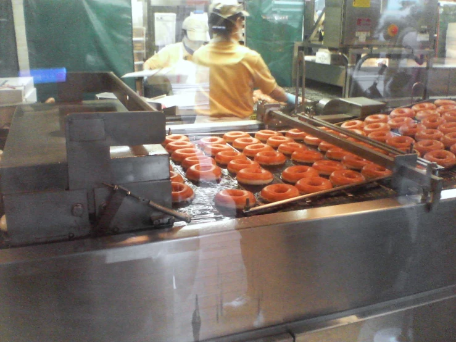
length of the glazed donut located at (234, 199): 0.3 ft
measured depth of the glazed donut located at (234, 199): 4.5 ft
